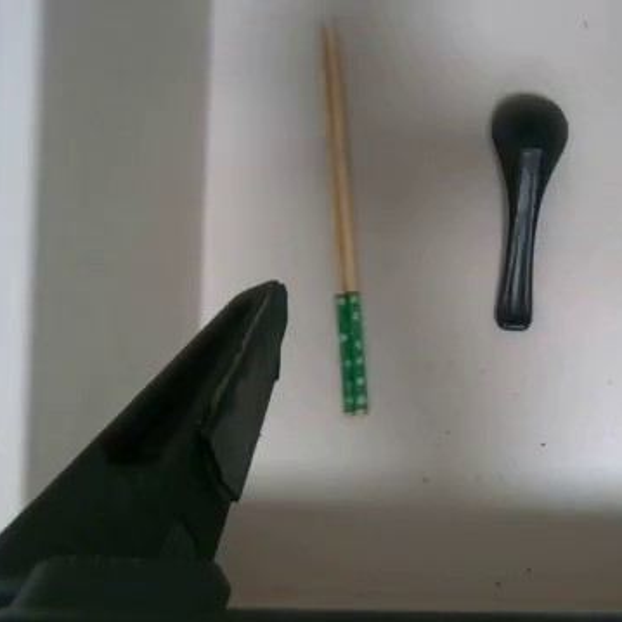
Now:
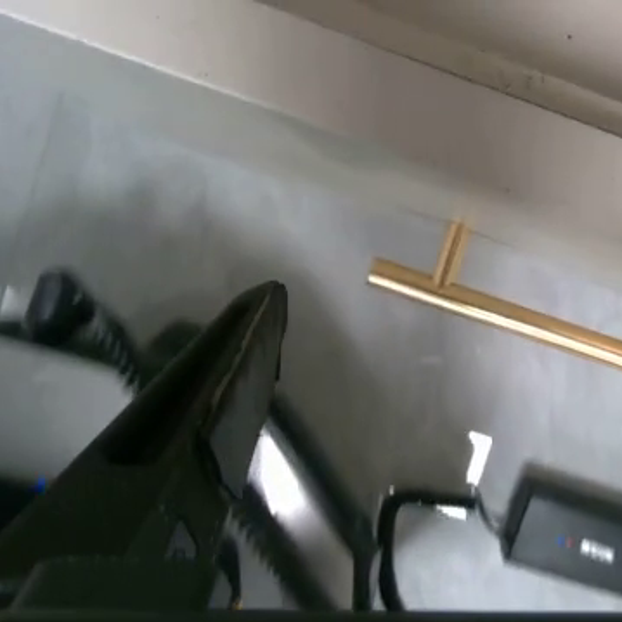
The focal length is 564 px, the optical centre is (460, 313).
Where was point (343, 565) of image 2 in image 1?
out of view
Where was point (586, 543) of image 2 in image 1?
out of view
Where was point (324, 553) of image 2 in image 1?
out of view
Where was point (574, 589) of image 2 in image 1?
out of view
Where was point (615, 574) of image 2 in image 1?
out of view
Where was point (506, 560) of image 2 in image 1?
out of view
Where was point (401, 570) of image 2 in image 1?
out of view
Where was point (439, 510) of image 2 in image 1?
out of view
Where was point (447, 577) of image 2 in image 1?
out of view
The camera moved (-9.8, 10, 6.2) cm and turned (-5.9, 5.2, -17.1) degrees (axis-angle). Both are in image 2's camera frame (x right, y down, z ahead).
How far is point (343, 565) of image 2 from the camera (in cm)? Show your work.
Match in image 1: out of view, so can't triangulate
Depth by eye ≈ 44.0 cm
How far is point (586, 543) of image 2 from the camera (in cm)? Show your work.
Match in image 1: out of view, so can't triangulate
Depth by eye ≈ 63.8 cm
